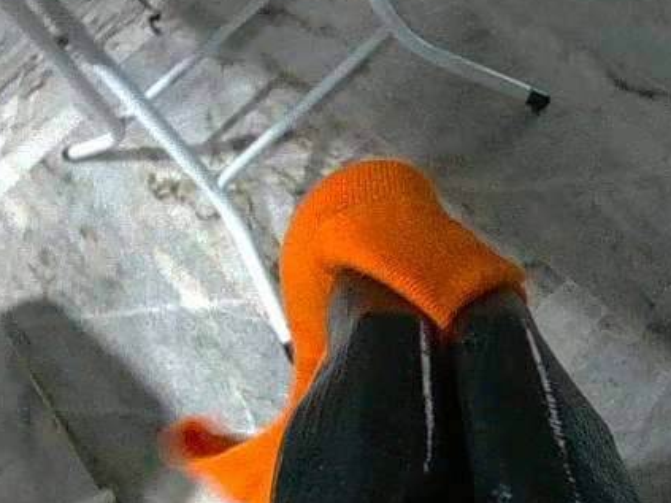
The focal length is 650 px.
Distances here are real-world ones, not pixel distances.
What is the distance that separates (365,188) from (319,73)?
1.040 m

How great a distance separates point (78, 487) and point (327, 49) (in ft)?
2.572

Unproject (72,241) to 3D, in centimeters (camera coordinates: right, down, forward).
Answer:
(-43.7, -1.6, 110.4)

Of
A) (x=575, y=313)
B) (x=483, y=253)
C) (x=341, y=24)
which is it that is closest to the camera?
(x=483, y=253)

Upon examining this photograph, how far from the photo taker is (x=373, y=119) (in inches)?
40.46

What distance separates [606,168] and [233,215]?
520mm

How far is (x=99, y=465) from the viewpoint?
916 millimetres

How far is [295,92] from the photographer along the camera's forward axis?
109.3 centimetres

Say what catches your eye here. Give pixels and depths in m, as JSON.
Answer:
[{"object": "orange cloth", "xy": [387, 227], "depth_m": 0.089}]

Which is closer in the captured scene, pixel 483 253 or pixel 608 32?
pixel 483 253

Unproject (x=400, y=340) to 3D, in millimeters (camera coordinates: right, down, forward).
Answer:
(7, 9, 66)

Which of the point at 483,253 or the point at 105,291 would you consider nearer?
the point at 483,253

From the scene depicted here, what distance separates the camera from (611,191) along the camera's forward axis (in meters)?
0.868

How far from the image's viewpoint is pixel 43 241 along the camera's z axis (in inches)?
44.20

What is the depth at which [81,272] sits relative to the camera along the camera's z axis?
1.069m

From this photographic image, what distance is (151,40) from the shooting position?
50.33 inches

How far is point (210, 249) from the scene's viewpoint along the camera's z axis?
1.012 m

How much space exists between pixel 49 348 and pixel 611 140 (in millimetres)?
899
